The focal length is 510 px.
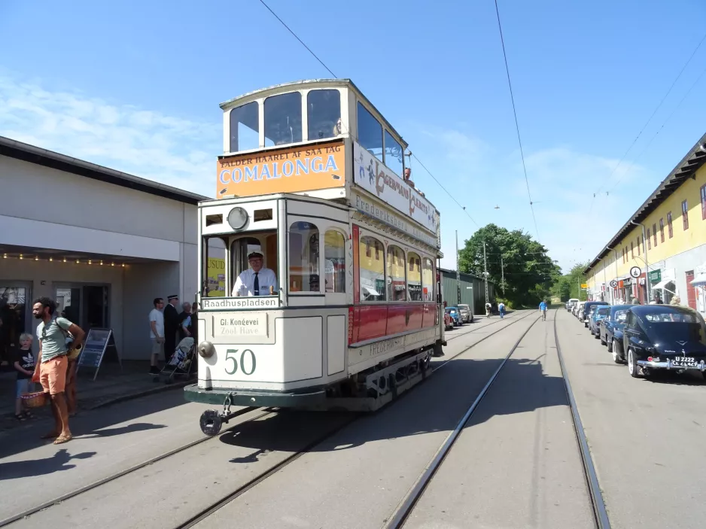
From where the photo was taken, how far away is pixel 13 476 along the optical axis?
5.20 meters

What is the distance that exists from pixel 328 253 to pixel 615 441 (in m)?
4.15

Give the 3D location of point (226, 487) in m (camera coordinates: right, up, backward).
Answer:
(-1.16, -2.05, -4.72)

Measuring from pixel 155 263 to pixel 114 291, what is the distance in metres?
1.35

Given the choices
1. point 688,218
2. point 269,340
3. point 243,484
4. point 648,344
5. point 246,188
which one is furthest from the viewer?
point 688,218

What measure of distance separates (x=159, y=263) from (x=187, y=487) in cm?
1000

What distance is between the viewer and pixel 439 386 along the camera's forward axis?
1026 centimetres

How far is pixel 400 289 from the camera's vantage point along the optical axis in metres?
8.97

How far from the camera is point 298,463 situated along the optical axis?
5.43 meters

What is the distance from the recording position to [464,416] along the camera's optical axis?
297 inches

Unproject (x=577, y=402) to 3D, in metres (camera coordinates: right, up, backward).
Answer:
(3.72, -2.28, -8.53)

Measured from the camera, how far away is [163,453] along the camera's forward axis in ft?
19.3

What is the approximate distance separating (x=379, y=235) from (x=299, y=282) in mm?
2196

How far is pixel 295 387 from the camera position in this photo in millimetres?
5918

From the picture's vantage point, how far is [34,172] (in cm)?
1014

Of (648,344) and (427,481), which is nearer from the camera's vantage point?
(427,481)

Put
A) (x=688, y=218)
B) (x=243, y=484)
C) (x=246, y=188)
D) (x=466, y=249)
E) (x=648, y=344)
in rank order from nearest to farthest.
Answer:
(x=243, y=484) → (x=246, y=188) → (x=648, y=344) → (x=688, y=218) → (x=466, y=249)

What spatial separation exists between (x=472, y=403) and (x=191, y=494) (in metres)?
5.14

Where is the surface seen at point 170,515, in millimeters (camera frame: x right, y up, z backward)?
(-1458, -2008, -4113)

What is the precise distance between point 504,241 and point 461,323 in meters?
44.1

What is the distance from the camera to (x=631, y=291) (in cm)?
3788

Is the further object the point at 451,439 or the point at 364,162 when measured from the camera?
the point at 364,162

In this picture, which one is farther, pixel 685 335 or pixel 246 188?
pixel 685 335
